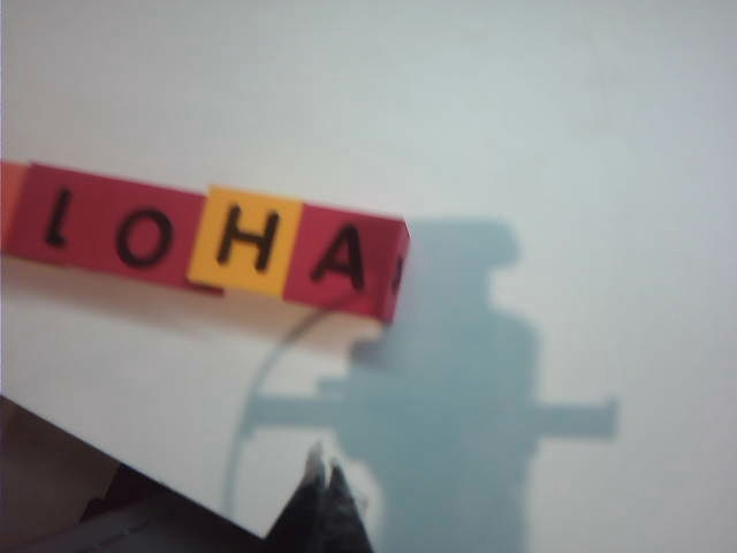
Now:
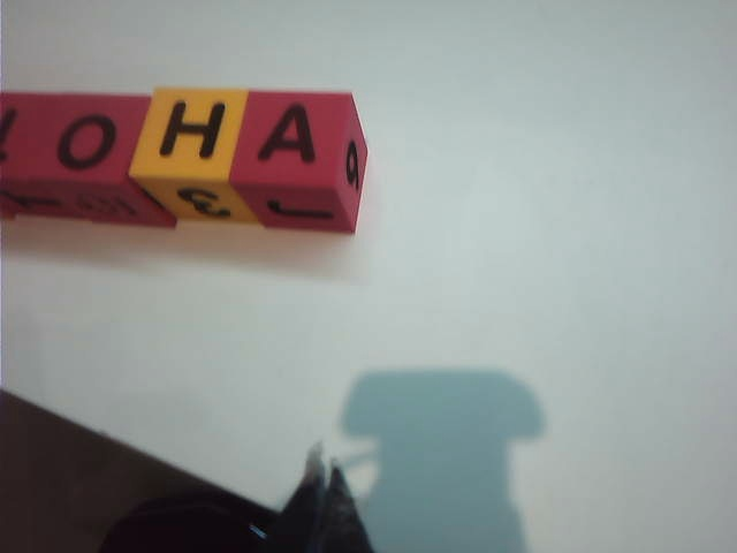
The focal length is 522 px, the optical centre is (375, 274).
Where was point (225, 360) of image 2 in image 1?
[270, 431]
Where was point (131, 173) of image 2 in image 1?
[189, 278]
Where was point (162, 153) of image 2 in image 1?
[219, 261]
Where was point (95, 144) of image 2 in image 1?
[152, 243]
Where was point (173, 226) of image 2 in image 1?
[220, 294]
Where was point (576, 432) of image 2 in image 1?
[568, 530]
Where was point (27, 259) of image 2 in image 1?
[82, 311]
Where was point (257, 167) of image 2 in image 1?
[310, 288]
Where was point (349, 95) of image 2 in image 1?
[401, 220]
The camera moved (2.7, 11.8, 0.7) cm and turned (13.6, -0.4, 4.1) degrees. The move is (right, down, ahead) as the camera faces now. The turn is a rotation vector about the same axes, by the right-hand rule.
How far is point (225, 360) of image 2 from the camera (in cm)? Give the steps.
In image 1: (270, 431)
Lens distortion: small
With the camera's turn undone = (270, 431) rotated by (-13.6, 0.4, -4.1) degrees = (280, 587)
Shift in y = 587 - 360 = 227 px
Pixels from centre = 587 - 274 = 313 px
Depth = (focal length × move down - pixels from centre × move ahead) / shift = (522 × 11.8 - 313 × 0.7) / 227 = (6159.6 - 219.1) / 227 = 5940.5 / 227 = 26.2 cm
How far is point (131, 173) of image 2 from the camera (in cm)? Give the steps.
In image 1: (189, 278)
Lens distortion: small
With the camera's turn undone = (189, 278) rotated by (-13.6, 0.4, -4.1) degrees = (192, 418)
Shift in y = 418 - 173 = 245 px
Pixels from centre = 418 - 274 = 144 px
Depth = (focal length × move down - pixels from centre × move ahead) / shift = (522 × 11.8 - 144 × 0.7) / 245 = (6159.6 - 100.8) / 245 = 6058.8 / 245 = 24.7 cm
